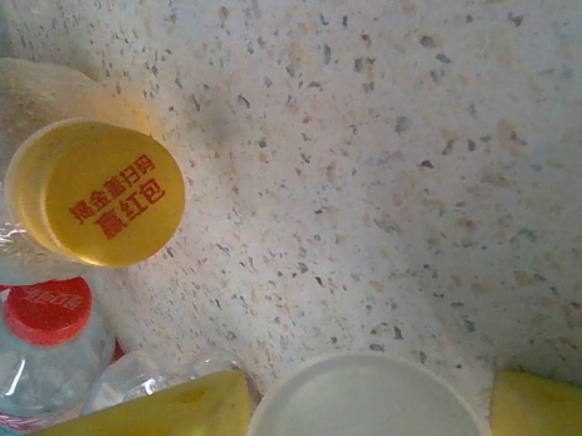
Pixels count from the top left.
Does `assert z(the orange cap at (97, 192)) <= z(the red cap at (49, 310))` pass, with z the distance along the camera's optical axis? Yes
With a left-right mirroring error, which side of the gripper would the orange cap at (97, 192) show up on in the camera image, right or left? Right
